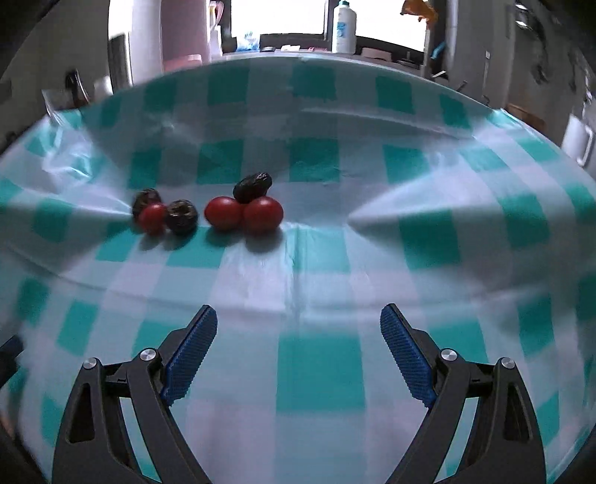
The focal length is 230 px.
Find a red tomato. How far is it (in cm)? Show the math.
Location: (224, 212)
Edge pixels: (216, 230), (230, 197)
Size in pixels = √((230 − 216)² + (230 − 197)²) = 36 px
Real size ≈ 3.7 cm
Distance from the camera = focal length × real size ÷ size in pixels = 230 × 3.7 ÷ 36 = 23.6 cm
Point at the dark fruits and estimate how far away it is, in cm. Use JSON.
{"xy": [181, 216], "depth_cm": 21.4}
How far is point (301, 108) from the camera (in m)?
0.25
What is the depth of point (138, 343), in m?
0.14
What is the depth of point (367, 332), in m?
0.16
